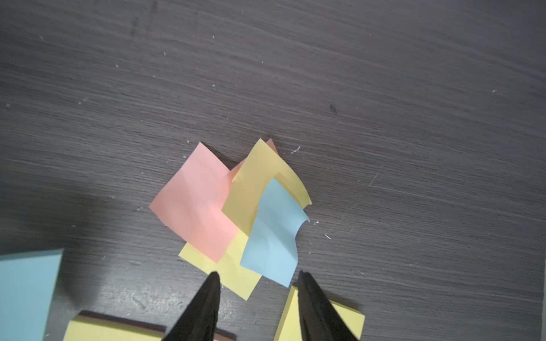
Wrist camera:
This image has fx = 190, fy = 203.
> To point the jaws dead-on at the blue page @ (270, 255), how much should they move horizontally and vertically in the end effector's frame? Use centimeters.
Right: 0.5 centimeters, down: 3.8 centimeters
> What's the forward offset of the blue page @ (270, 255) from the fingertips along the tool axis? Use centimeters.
~4.9 centimeters
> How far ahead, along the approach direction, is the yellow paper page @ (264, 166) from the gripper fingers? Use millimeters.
~95 millimeters
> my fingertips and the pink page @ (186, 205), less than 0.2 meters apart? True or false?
True
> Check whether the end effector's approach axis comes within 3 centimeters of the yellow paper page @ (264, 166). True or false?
True
